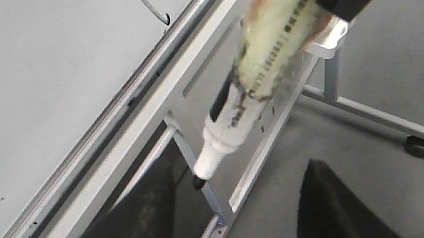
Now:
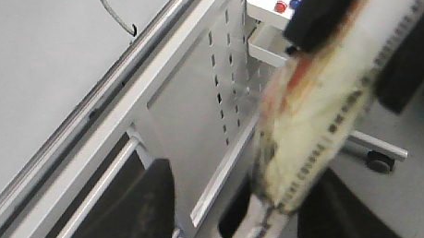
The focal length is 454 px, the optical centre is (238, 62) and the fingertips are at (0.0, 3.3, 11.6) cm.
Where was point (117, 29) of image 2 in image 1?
[151, 19]
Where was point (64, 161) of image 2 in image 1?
[106, 148]
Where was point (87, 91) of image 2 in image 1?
[125, 81]
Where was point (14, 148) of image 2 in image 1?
[59, 136]
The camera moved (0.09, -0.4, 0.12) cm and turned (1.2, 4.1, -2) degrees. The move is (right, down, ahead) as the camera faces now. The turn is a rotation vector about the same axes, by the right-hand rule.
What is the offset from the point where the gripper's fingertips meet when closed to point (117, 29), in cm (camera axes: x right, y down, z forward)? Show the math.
In image 1: (151, 19)
Lens distortion: small
With the camera's turn undone = (151, 19) rotated by (-1.2, -4.1, 2) degrees = (118, 24)
Parallax in y = 24 - 29 = -5 px, too small to triangulate
Depth by eye: about 35.1 cm
Right of the camera = (x - centre x) * depth / focal length = (117 - 238) * 35.1 / 454 = -9.4 cm
Down from the camera = (y - centre y) * depth / focal length = (29 - 62) * 35.1 / 454 = -2.6 cm
From the fingertips = (right, down, depth) - fingertips = (-9.4, -2.6, 35.1) - (0.0, 3.3, 11.6) = (-9.4, -5.9, 23.5) cm
Is that point where the fingertips would close? no
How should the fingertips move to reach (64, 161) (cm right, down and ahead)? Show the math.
In image 1: (106, 148)
Lens distortion: small
With the camera's turn undone = (106, 148) rotated by (-1.2, -4.1, 2) degrees = (66, 155)
Parallax in y = 155 - 161 = -6 px, too small to triangulate
Depth by eye: about 34.5 cm
Right of the camera = (x - centre x) * depth / focal length = (64 - 238) * 34.5 / 454 = -13.2 cm
Down from the camera = (y - centre y) * depth / focal length = (161 - 62) * 34.5 / 454 = 7.5 cm
From the fingertips = (right, down, depth) - fingertips = (-13.2, 7.5, 34.5) - (0.0, 3.3, 11.6) = (-13.2, 4.2, 22.9) cm
Is that point where the fingertips would close? no
